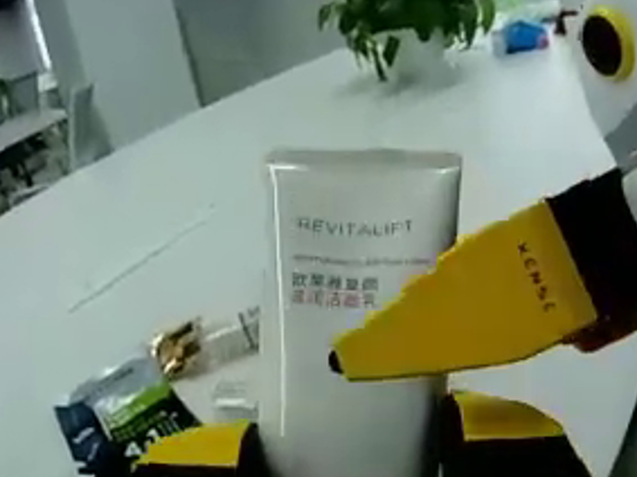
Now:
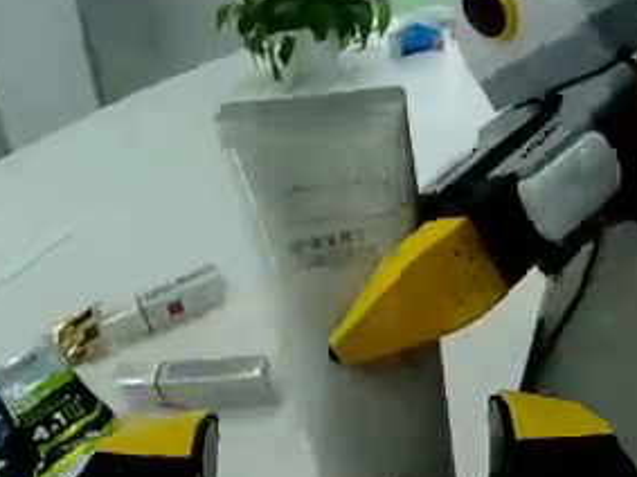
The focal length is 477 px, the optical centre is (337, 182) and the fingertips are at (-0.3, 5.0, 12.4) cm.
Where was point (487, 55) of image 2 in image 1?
[602, 94]
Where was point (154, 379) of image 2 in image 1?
[255, 401]
